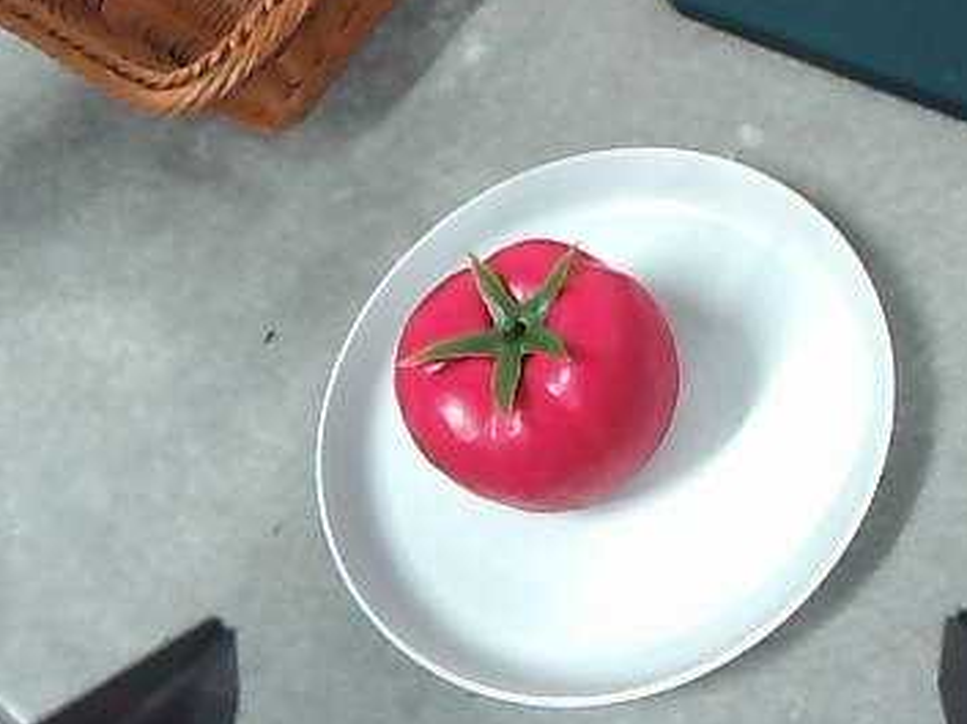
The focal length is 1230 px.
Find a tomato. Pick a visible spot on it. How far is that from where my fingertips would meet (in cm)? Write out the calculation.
Where the fingertips would meet: at (598, 655), depth ≈ 12.3 cm
Tomato: at (532, 360), depth ≈ 33.0 cm
Forward = object depth - fingertip depth = 33.0 - 12.3 = 20.7 cm
Right of the fingertips ≈ -1.6 cm
Down from the fingertips ≈ -2.9 cm
Distance = sqrt(forward^2 + right^2 + down^2) = sqrt(20.7^2 + (-1.6)^2 + (-2.9)^2) = 21.0 cm
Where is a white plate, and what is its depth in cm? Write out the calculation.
Pixel: (625, 596)
Opposite edges: (319, 427), (888, 427)
Apparent span = 888 - 319 = 569 px
Real span ≈ 18.3 cm
Distance from the camera = focal length * real span / apparent span = 1230 * 18.3 / 569 = 39.6 cm
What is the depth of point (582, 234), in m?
0.422
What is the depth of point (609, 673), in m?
0.350
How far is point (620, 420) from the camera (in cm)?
33.3
